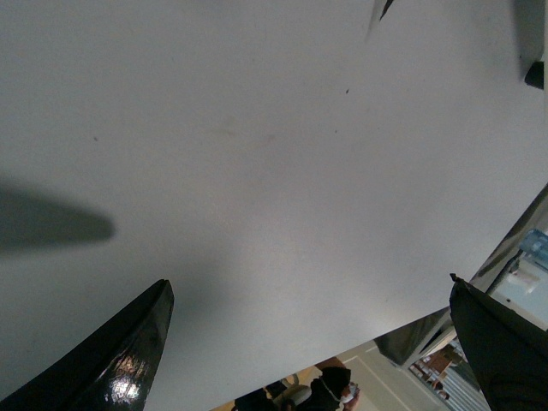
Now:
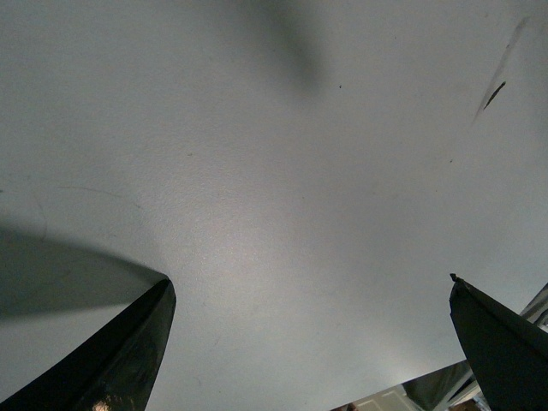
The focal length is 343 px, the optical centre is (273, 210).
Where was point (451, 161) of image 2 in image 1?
[348, 95]
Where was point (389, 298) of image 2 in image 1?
[306, 264]
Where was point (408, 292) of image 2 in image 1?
[333, 255]
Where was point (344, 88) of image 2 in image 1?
out of view
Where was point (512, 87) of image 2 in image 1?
out of view
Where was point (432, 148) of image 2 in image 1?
[313, 76]
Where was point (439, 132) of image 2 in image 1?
[318, 54]
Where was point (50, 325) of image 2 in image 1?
out of view
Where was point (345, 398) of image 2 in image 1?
[285, 372]
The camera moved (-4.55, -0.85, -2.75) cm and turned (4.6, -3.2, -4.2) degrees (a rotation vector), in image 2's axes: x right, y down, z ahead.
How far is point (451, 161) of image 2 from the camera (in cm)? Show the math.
Same point in image 1: (348, 95)
Lens distortion: small
Corrected for the turn = (348, 95) rotated by (-4.6, 3.2, 4.2) degrees = (374, 130)
Disparity in x = 374 - 451 = -77 px
Pixels from centre = 374 - 273 = 101 px
Depth = (focal length * move right - pixels from centre * move ahead) / disparity = (343 * (-4.55) - 101 * (-2.75)) / (-77) = (-1560.65 - (-277.75)) / (-77) = -1282.9 / (-77) = 16.7 cm
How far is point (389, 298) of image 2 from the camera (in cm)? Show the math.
Same point in image 1: (306, 264)
Lens distortion: small
Corrected for the turn = (306, 264) rotated by (-4.6, 3.2, 4.2) degrees = (321, 296)
Disparity in x = 321 - 389 = -68 px
Pixels from centre = 321 - 273 = 48 px
Depth = (focal length * move right - pixels from centre * move ahead) / disparity = (343 * (-4.55) - 48 * (-2.75)) / (-68) = (-1560.65 - (-132)) / (-68) = -1428.65 / (-68) = 21.0 cm
